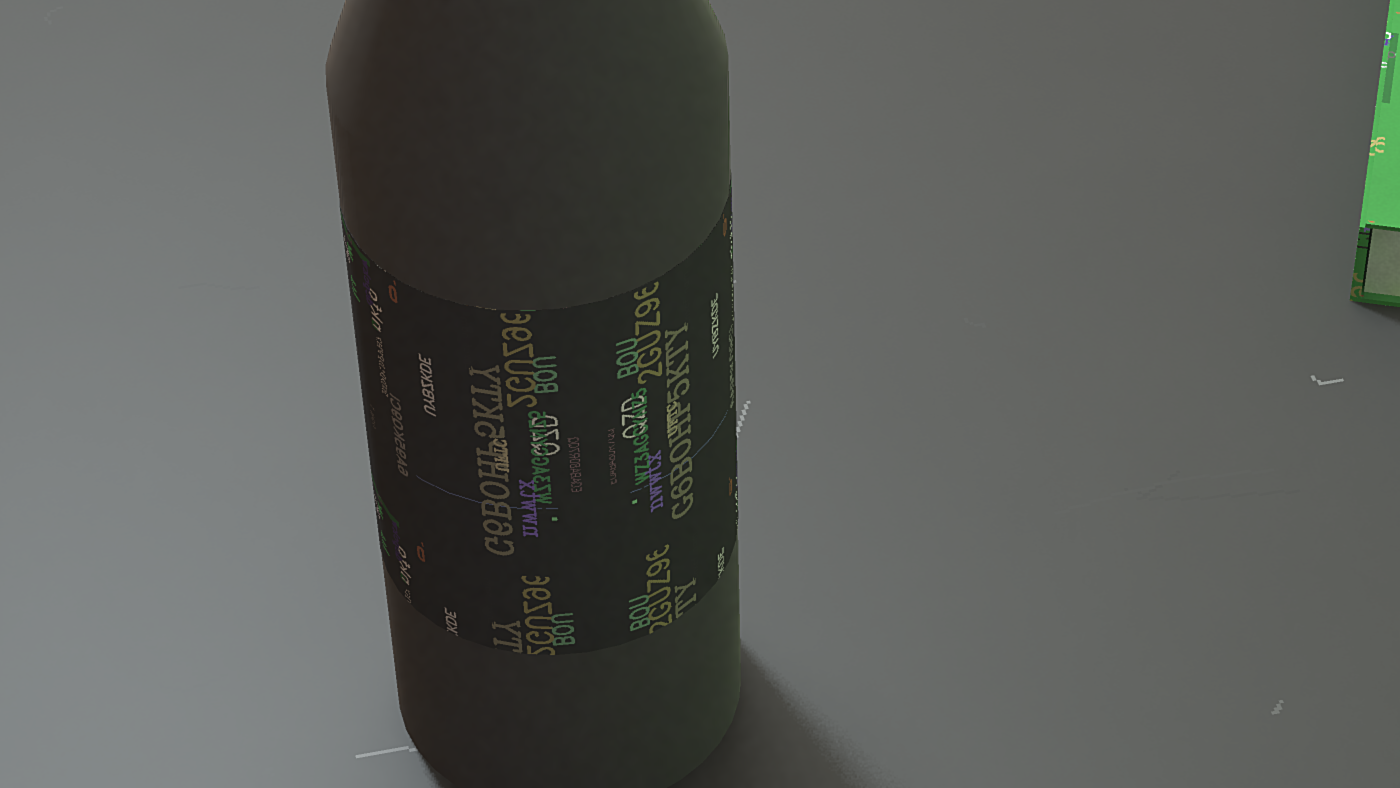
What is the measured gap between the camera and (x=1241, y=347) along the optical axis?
27.24 inches

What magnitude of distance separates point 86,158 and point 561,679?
0.677ft

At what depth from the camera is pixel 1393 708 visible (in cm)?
62.5

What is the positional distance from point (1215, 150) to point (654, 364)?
0.222 metres

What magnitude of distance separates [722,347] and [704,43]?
0.057m

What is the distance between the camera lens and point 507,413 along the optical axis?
0.547 metres

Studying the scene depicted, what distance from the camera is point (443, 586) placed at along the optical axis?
1.907ft

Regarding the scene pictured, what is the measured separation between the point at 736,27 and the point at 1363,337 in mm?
156

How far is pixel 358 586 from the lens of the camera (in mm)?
651

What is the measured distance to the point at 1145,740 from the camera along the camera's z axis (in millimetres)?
621

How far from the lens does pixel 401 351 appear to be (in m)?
0.549

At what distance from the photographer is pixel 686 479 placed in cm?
57.0

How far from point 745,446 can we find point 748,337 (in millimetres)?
30

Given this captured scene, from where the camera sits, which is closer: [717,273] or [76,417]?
[717,273]

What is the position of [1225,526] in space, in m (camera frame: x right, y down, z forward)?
(0.095, 0.024, 0.657)

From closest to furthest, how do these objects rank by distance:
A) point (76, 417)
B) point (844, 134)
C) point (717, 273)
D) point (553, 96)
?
point (553, 96) → point (717, 273) → point (76, 417) → point (844, 134)

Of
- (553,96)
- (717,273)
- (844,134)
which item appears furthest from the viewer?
(844,134)

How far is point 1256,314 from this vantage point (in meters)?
0.699

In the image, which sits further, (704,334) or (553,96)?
(704,334)

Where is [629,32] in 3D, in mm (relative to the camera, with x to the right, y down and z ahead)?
(-10, -51, 513)

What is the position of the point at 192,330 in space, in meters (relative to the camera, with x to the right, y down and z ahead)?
(-0.098, -0.012, 0.702)

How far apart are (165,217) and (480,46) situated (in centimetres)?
23.1

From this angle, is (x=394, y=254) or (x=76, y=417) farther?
(x=76, y=417)
